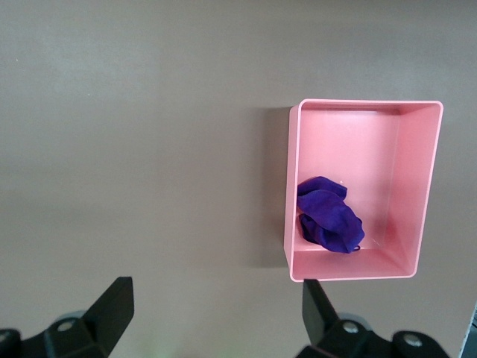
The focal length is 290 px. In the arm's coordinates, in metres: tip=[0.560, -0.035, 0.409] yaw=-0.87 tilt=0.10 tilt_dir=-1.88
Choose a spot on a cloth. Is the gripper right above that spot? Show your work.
Cloth: at (329, 218)
Going straight down, the gripper lands at: (221, 168)
Offset right in the image ≈ 0.203 m
Offset up in the image ≈ -0.091 m
Image right, in the arm's axes = (cos(yaw), sin(yaw)) = (cos(-0.87), sin(-0.87)) = (0.645, -0.764)
Image up, in the arm's axes = (-sin(yaw), cos(yaw)) = (0.764, 0.645)
Move = offset right × image right + offset up × image up = 0.203 × (0.645, -0.764) + (-0.091) × (0.764, 0.645) = (0.061, -0.214) m
Goal = tip + move = (0.560, -0.035) + (0.061, -0.214) = (0.621, -0.249) m
Distance to move = √(0.061² + (-0.214)²) = 0.223 m
Lined up (within 0.02 m)? 0.223 ≥ 0.02, so no
